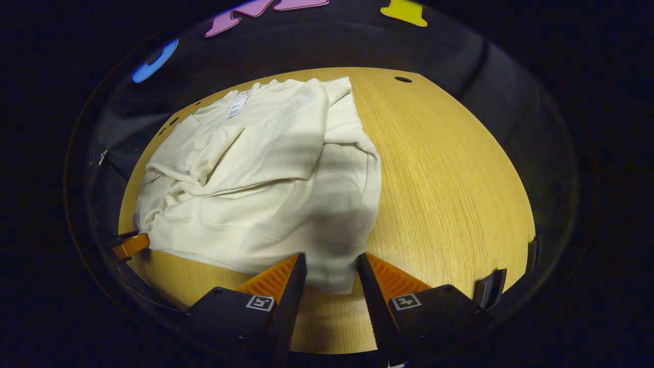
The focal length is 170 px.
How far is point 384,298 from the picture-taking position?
0.234 ft

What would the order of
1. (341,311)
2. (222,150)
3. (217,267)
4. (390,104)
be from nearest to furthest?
1. (341,311)
2. (217,267)
3. (222,150)
4. (390,104)

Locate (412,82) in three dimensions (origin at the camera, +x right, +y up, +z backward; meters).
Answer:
(0.273, 0.387, -0.371)

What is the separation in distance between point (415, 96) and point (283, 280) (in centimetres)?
46.9

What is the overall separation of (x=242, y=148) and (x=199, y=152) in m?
0.07

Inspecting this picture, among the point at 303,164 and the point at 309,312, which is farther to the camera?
the point at 303,164

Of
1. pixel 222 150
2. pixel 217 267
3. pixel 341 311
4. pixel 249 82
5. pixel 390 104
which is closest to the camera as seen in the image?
pixel 341 311

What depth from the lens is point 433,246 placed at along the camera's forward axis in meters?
0.14

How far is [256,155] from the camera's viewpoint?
199 millimetres

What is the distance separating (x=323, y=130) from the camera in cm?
20.0

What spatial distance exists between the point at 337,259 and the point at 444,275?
0.12m

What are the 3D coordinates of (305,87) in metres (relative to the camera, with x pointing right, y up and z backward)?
(-0.037, 0.191, -0.225)

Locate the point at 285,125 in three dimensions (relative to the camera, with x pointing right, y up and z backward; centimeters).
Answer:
(-5.5, 9.4, -19.9)

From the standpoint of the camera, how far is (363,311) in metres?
0.11

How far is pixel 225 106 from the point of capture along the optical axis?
0.32 m

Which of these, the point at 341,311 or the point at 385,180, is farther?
the point at 385,180

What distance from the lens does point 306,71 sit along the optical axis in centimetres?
42.2

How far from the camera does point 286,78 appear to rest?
1.292 ft

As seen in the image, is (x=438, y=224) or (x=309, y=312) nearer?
(x=309, y=312)

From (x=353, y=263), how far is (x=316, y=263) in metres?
0.03

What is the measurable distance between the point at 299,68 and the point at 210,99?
0.35 meters

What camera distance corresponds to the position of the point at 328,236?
14.9 cm

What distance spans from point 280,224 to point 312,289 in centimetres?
8.0
